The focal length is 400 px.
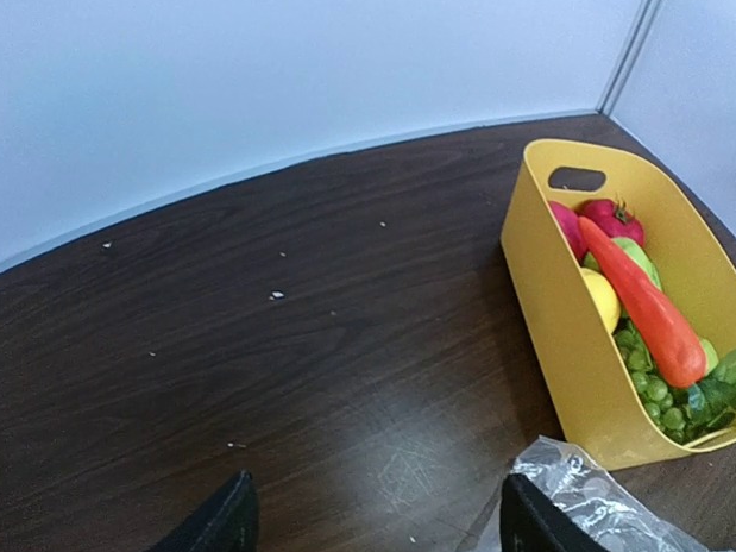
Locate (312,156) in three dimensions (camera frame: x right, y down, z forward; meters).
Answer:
(-0.072, -0.153, 0.494)

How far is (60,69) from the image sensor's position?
276 mm

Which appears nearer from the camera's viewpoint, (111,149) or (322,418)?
(322,418)

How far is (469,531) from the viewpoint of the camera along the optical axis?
24.7 cm

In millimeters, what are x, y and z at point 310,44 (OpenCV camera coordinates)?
(-65, -261, 398)

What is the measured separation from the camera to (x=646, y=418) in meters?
0.185

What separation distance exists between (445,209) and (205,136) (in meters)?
0.292

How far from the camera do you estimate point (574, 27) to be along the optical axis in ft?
1.740

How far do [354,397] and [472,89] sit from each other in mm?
483

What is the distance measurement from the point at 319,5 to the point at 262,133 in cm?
16.8

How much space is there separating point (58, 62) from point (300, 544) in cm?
47.0

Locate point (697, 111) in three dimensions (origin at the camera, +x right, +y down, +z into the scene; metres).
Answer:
(0.628, -0.323, 0.543)

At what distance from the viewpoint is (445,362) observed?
33.3 centimetres

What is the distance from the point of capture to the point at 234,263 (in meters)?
0.378

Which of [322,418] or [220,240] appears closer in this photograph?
[322,418]

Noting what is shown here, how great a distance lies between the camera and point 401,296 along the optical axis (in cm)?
37.0

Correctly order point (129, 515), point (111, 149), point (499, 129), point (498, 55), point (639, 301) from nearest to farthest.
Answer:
point (129, 515) → point (639, 301) → point (111, 149) → point (498, 55) → point (499, 129)

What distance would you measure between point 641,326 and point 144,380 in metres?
0.419

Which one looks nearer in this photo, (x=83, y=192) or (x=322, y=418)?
(x=322, y=418)

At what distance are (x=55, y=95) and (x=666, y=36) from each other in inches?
38.17

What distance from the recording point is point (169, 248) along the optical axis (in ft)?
1.261

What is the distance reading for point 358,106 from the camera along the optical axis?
49.0 cm

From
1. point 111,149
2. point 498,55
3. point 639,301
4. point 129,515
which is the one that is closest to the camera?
point 129,515
